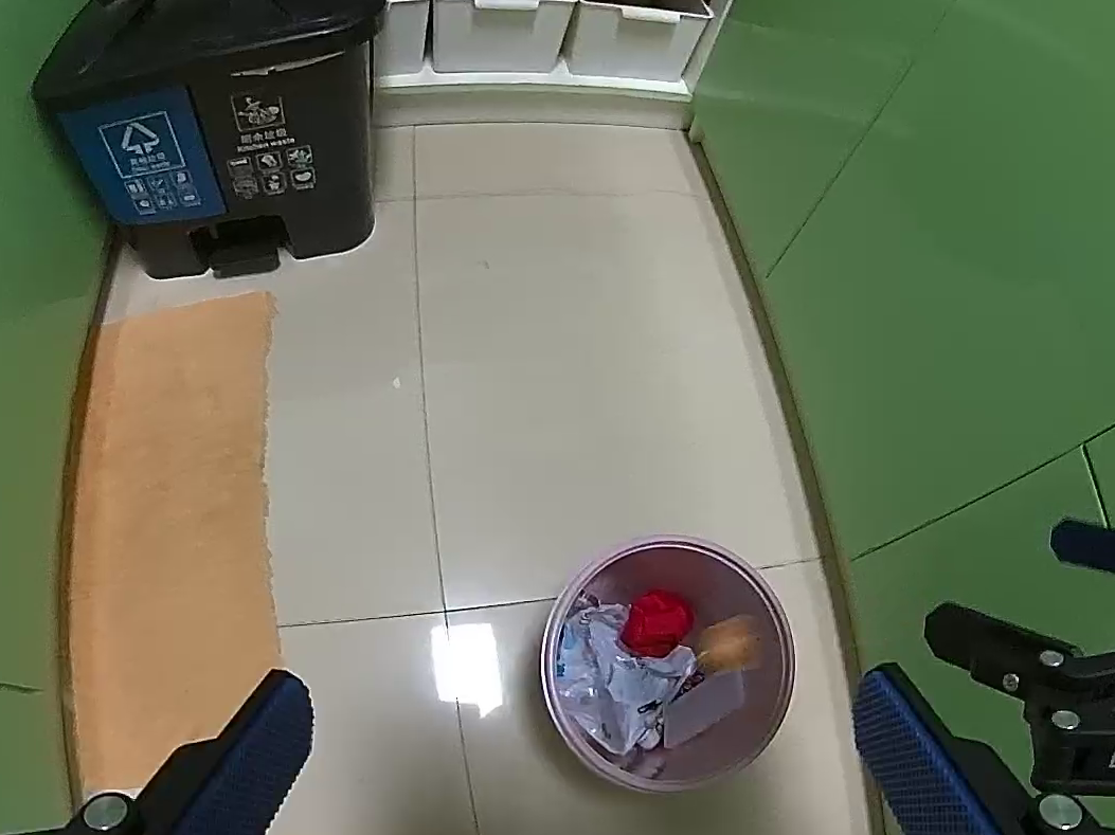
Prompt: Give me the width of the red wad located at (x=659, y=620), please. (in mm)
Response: 63

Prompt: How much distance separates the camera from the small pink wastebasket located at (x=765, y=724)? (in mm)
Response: 511

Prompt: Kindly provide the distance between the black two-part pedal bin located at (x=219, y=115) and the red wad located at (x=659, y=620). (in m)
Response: 0.700

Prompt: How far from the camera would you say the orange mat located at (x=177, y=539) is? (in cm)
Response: 65.0

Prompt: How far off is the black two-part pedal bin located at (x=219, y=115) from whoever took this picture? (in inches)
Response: 21.0

